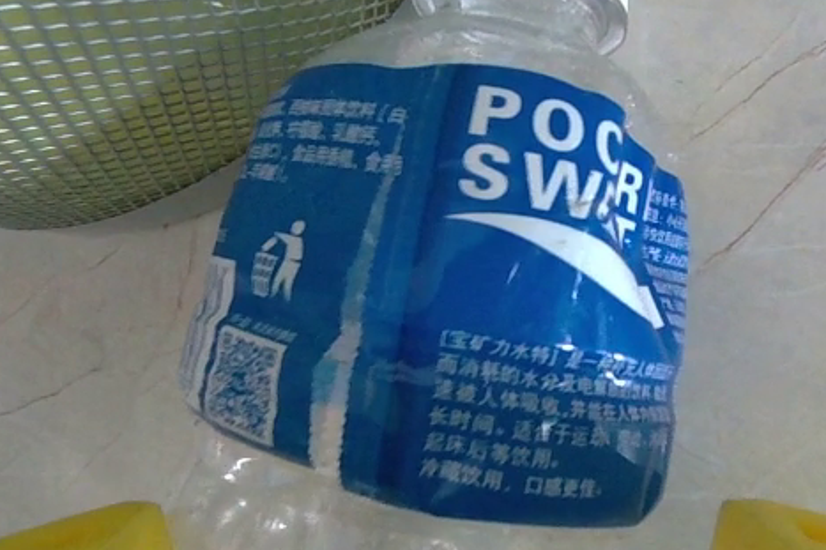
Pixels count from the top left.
Measured across, the blue label comes to 57mm.
In camera coordinates, the blue label has a depth of 69mm.
